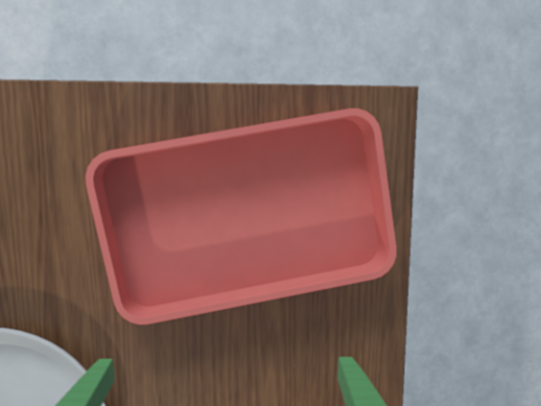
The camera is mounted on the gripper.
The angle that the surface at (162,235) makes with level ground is 0°.
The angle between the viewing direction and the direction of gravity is 8°.
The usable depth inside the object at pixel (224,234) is 3 centimeters.
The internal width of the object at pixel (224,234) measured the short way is 15 centimeters.
